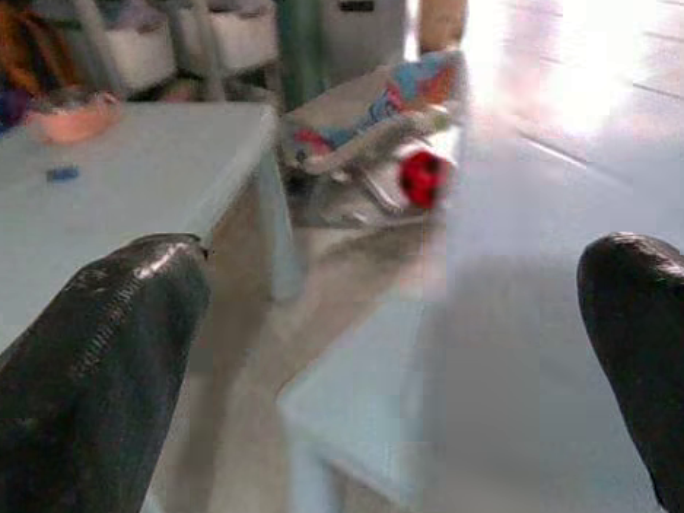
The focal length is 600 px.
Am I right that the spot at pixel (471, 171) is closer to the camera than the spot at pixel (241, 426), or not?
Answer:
yes
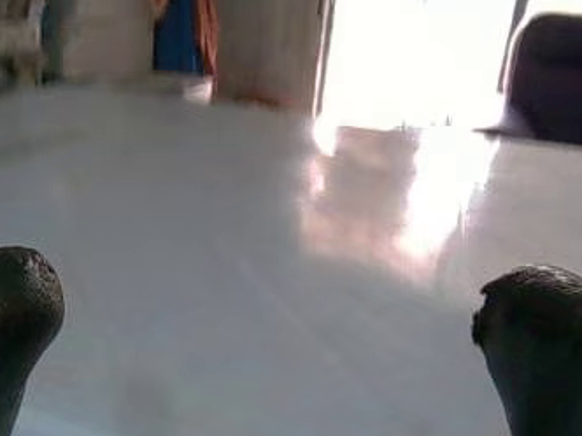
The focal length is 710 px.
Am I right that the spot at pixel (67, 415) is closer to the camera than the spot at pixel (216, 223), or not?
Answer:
yes
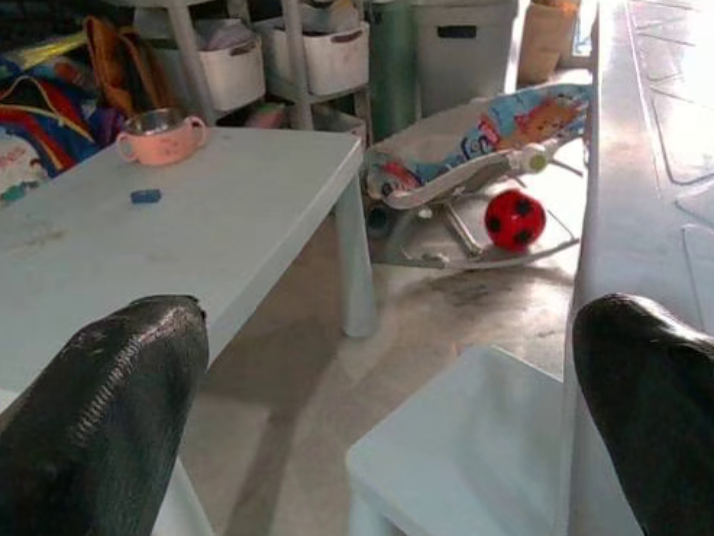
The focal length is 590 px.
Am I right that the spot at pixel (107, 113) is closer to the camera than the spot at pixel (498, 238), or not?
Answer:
yes
